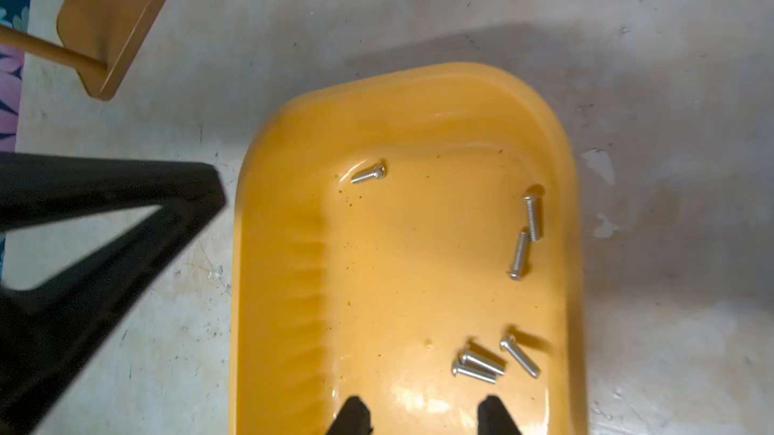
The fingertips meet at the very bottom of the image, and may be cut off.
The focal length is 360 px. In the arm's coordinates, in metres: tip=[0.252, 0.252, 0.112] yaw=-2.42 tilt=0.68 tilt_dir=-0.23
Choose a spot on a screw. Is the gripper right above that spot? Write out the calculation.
Screw: at (509, 344)
Going straight down, the gripper lands at: (489, 333)
Offset right in the image: about 0.010 m
Offset up in the image: about -0.004 m
Image right, in the arm's axes = (cos(yaw), sin(yaw)) = (cos(-2.42), sin(-2.42)) = (-0.751, -0.661)
Image up, in the arm's axes = (-sin(yaw), cos(yaw)) = (0.661, -0.751)
Move = offset right * image right + offset up * image up = 0.010 * (-0.751, -0.661) + (-0.004) * (0.661, -0.751) = (-0.010, -0.004) m
Target = tip + move = (0.252, 0.252) + (-0.010, -0.004) = (0.242, 0.248) m
Distance to move = sqrt((-0.010)^2 + (-0.004)^2) = 0.011 m
Lined up (within 0.02 m)? 0.011 < 0.02, so yes
